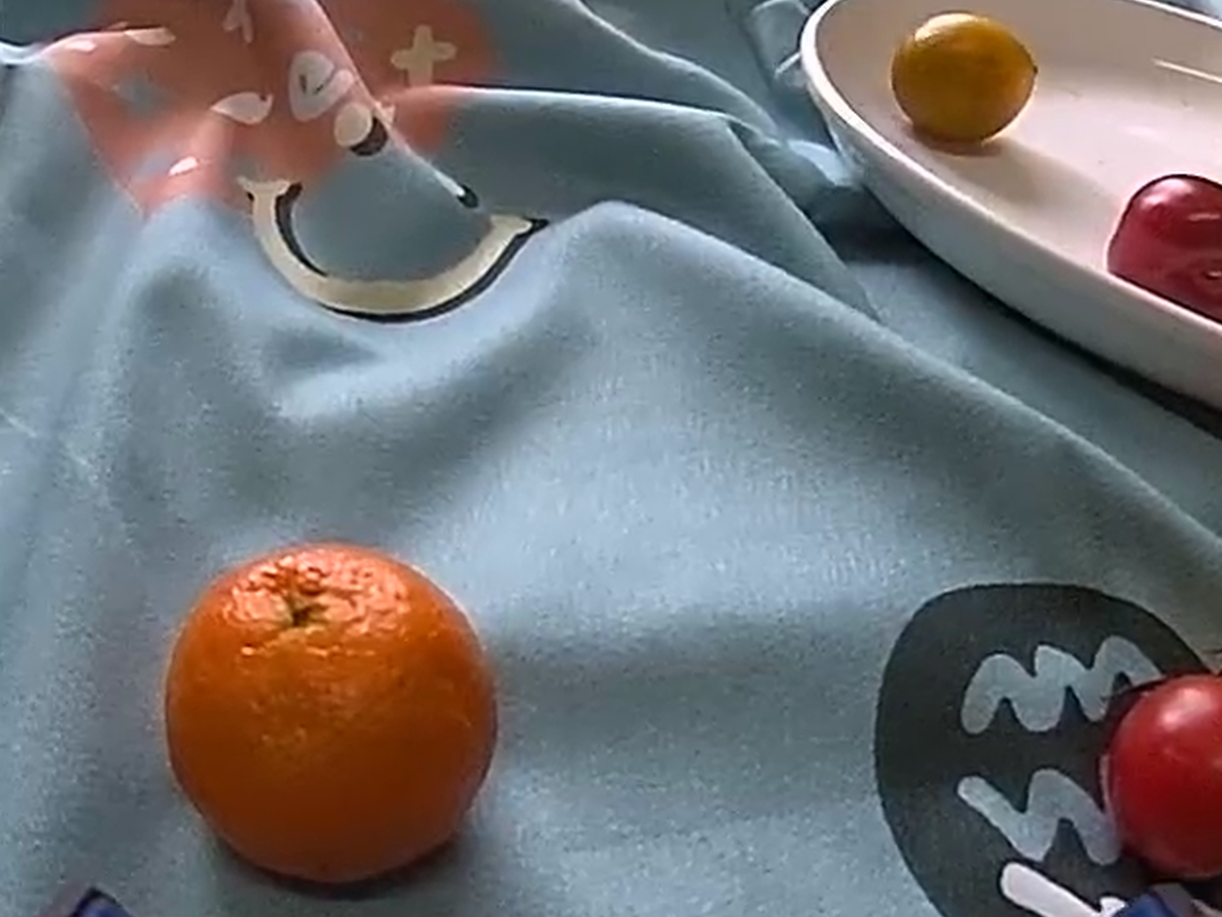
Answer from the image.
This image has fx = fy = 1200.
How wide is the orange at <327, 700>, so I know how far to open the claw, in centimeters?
around 4.4 cm
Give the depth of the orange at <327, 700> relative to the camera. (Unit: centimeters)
around 14.5 cm
